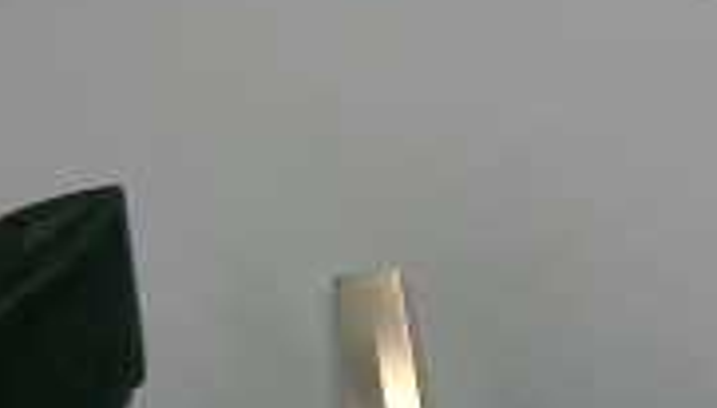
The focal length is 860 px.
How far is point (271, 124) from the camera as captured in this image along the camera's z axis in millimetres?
191

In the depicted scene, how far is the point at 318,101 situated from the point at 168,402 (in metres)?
0.074

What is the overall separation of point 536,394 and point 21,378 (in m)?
0.096

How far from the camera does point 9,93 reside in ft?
0.666

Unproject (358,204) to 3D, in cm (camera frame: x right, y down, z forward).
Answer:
(0.1, 0.0, 17.5)

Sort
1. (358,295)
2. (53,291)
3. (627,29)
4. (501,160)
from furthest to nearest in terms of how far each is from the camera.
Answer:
1. (627,29)
2. (501,160)
3. (358,295)
4. (53,291)

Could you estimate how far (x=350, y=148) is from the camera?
0.185 m

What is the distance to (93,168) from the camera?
0.612ft

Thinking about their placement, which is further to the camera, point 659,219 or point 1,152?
point 1,152

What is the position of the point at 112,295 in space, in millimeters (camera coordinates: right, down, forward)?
(-22, 8, 85)

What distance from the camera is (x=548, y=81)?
0.633 ft

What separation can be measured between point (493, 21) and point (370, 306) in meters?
0.087

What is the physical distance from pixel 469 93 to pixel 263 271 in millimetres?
62

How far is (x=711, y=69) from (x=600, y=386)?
88 millimetres

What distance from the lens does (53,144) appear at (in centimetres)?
19.2

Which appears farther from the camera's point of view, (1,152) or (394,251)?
(1,152)

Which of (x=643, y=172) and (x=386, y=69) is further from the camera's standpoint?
(x=386, y=69)

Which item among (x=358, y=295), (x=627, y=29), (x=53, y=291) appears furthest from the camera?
(x=627, y=29)

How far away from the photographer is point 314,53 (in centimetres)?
20.4

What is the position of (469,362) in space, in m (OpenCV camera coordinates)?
(0.020, 0.028, 0.151)

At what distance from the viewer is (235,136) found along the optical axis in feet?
0.622

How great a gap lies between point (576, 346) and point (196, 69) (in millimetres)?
108

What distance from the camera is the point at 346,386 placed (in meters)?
0.145
